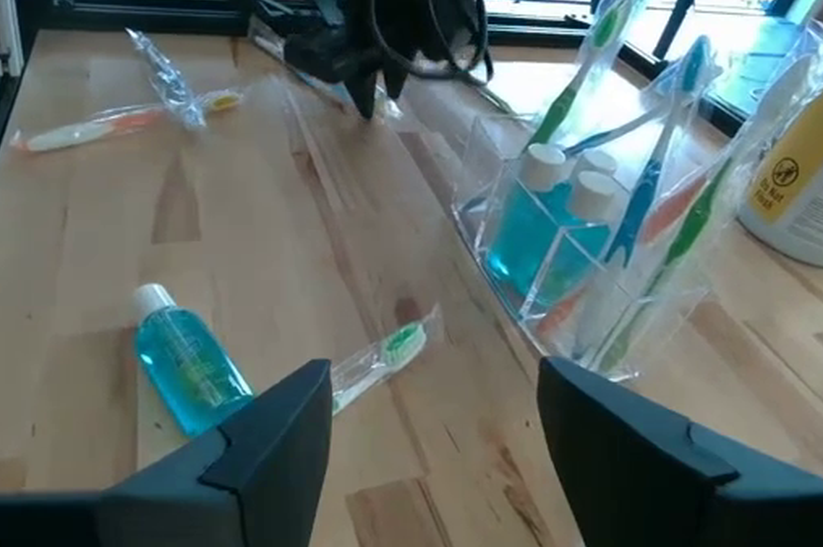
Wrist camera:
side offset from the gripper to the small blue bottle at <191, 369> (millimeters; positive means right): -105
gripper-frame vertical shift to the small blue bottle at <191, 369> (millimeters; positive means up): -69
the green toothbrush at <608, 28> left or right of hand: right
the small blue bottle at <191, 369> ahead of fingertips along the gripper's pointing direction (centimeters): 12.0
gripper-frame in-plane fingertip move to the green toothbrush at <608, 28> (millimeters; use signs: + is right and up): [111, 87]
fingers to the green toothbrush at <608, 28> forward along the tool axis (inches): 9.1
